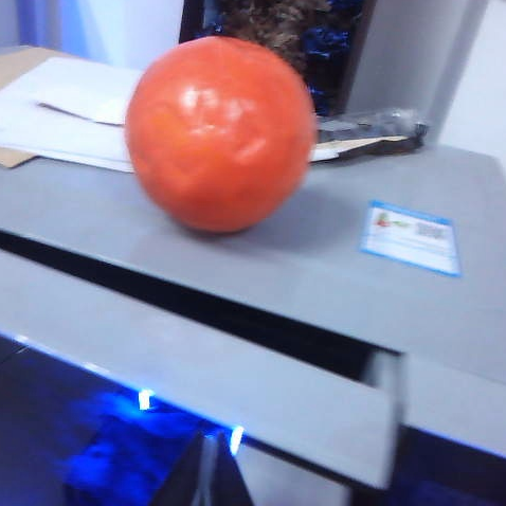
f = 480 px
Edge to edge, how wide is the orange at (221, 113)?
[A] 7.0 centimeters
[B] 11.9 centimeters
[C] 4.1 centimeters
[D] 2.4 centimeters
[A] 7.0 centimeters
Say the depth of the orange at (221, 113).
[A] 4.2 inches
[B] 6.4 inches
[B] 6.4 inches
